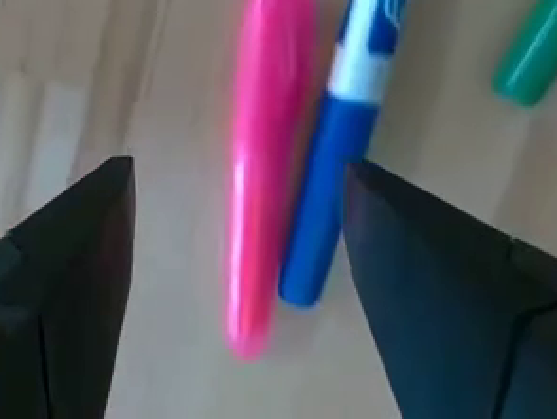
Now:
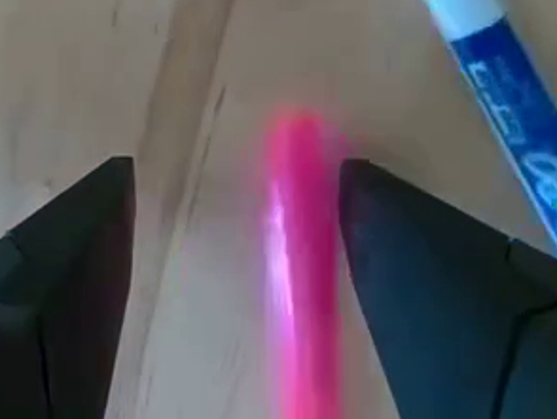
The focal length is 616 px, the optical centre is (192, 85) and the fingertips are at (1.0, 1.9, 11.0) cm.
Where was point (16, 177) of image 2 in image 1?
out of view
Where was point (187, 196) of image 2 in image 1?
[145, 72]
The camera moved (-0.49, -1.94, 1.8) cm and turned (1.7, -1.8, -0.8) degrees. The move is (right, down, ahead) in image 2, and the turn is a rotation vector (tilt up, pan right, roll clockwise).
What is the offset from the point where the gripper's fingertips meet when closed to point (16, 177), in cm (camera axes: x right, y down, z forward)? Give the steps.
Same point in image 1: out of view, so can't triangulate
Depth by eye ≈ 11.8 cm
Right of the camera = (x - centre x) × depth / focal length = (16 - 192) × 11.8 / 616 = -3.4 cm
Down from the camera = (y - centre y) × depth / focal length = (177 - 85) × 11.8 / 616 = 1.8 cm
From the fingertips = (right, down, depth) - fingertips = (-3.4, 1.8, 11.8) - (1.0, 1.9, 11.0) = (-4.4, -0.1, 0.8) cm
Would closing now pinch that exact spot? maybe
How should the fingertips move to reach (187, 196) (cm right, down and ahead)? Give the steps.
Same point in image 1: (145, 72)
Lens distortion: small
Without the rotation = (145, 72) rotated by (-1.7, 1.8, 0.8) degrees = (164, 90)
Parallax in y = 90 - 196 = -106 px
Pixels from centre = 90 - 85 = 5 px
Depth = (focal length × move down - pixels from centre × move ahead) / parallax = (616 × (-1.94) - 5 × 1.8) / (-106) = (-1195.04 - 9) / (-106) = -1204.04 / (-106) = 11.4 cm
Right of the camera = (x - centre x) × depth / focal length = (187 - 192) × 11.4 / 616 = -0.1 cm
Down from the camera = (y - centre y) × depth / focal length = (196 - 85) × 11.4 / 616 = 2.1 cm
From the fingertips = (right, down, depth) - fingertips = (-0.1, 2.1, 11.4) - (1.0, 1.9, 11.0) = (-1.1, 0.2, 0.4) cm
Would closing now pinch that exact spot? yes
